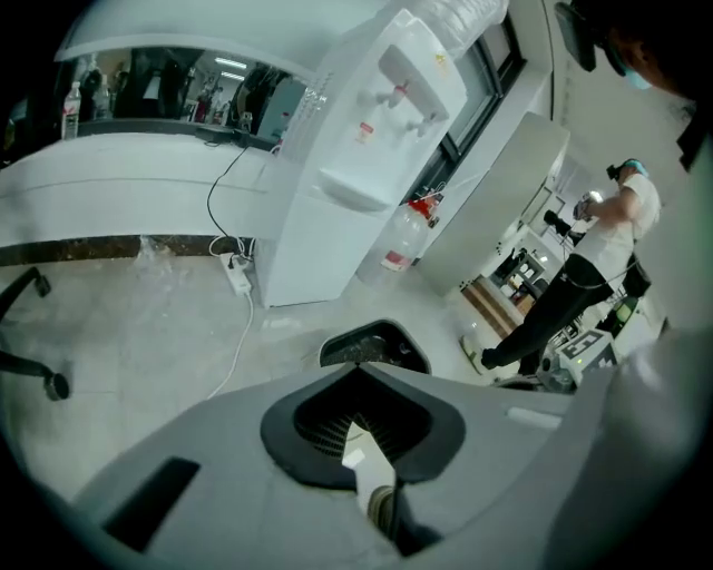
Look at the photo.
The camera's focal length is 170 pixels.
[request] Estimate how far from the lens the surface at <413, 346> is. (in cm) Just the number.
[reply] 41.1
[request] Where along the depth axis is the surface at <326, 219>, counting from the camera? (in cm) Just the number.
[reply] 38.4
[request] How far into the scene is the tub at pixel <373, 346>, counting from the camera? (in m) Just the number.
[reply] 0.430
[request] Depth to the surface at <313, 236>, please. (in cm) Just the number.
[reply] 40.1
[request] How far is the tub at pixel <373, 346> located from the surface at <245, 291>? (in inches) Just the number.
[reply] 17.6
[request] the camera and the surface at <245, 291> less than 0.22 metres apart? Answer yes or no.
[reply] no
